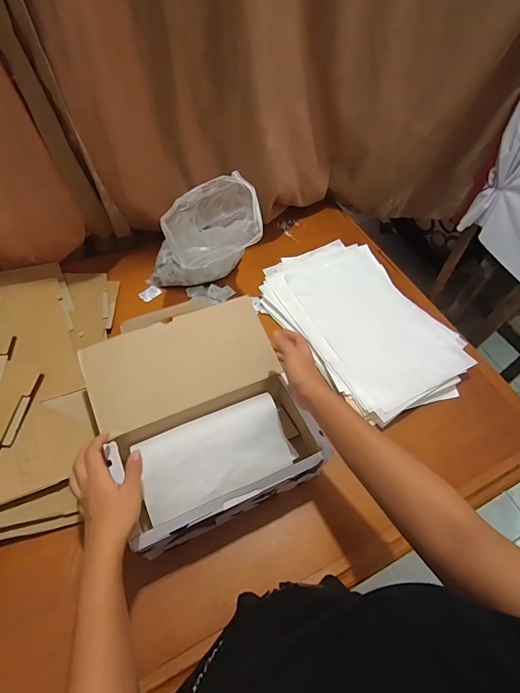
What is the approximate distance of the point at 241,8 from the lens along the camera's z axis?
52.2 centimetres

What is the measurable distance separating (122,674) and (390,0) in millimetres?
988

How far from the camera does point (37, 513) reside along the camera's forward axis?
0.538m

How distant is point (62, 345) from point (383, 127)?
2.576ft

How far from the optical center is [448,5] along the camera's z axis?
669 mm

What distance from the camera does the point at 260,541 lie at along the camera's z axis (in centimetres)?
55.1

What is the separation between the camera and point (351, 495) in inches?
22.98

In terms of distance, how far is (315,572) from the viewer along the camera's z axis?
534 millimetres

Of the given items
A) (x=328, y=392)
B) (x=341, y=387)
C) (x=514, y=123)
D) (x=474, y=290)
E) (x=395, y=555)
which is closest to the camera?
(x=328, y=392)

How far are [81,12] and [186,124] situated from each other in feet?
0.683

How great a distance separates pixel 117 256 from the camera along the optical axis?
86.6cm

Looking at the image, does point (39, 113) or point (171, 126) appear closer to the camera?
point (39, 113)

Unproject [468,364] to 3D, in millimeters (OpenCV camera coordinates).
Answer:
(385, 34, 690)

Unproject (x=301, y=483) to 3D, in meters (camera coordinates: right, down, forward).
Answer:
(0.065, 0.211, 0.579)

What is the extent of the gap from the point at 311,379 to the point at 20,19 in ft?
1.836

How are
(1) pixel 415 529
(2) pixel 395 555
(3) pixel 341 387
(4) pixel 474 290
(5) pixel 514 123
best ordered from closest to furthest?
(1) pixel 415 529
(2) pixel 395 555
(3) pixel 341 387
(5) pixel 514 123
(4) pixel 474 290

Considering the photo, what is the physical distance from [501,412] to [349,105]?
0.671m

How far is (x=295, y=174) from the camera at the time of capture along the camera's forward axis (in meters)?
0.838

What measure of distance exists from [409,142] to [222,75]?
49.9cm

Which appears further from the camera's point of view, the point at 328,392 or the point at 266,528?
the point at 266,528

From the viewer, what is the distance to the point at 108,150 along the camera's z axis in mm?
638

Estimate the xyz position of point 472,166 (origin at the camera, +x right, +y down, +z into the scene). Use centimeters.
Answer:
(58.2, -49.4, 102.3)

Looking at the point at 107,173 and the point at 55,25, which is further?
the point at 107,173
